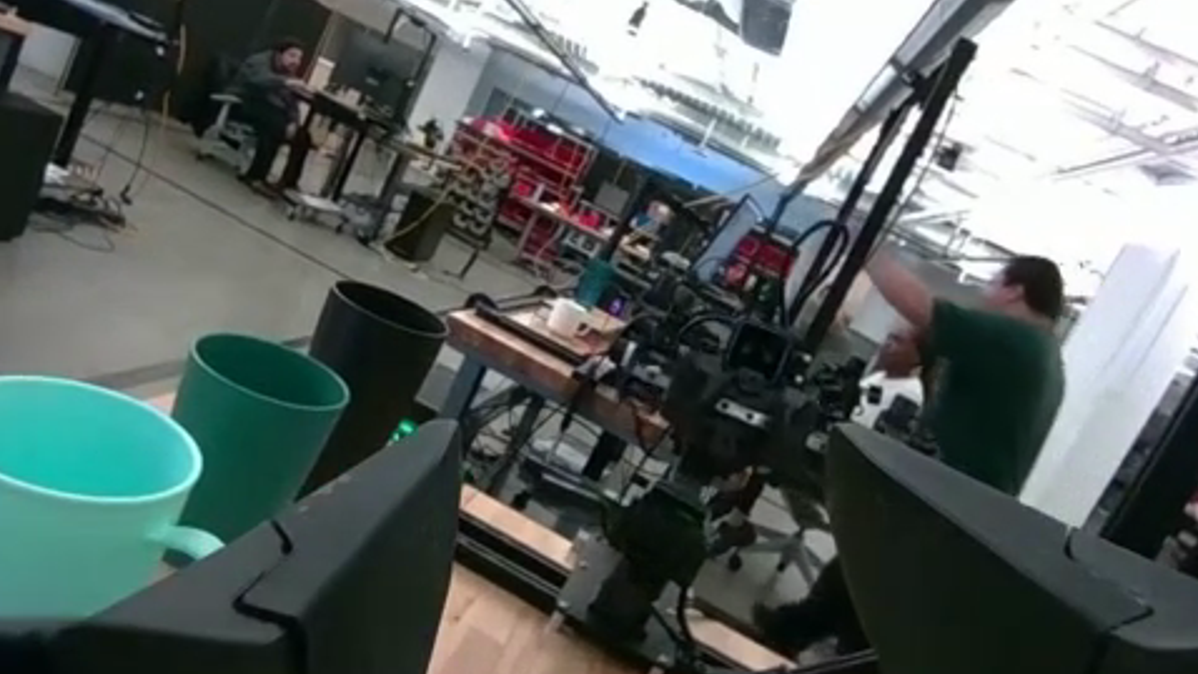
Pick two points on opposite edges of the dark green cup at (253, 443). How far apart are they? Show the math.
Physical size ≈ 6.9 cm
Opposite edges: (173, 406), (310, 469)
Size in the image = √((310 − 173)² + (469 − 406)²) = 151 px
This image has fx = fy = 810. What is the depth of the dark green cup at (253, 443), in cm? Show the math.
Distance from the camera = focal length × physical size / size in the image = 810 × 6.9 / 151 = 37.0 cm
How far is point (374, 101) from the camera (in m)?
5.658
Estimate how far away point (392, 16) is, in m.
5.607
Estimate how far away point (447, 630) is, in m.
0.708
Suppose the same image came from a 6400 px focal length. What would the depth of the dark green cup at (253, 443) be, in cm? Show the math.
Distance from the camera = focal length × physical size / size in the image = 6400 × 6.9 / 151 = 292.5 cm
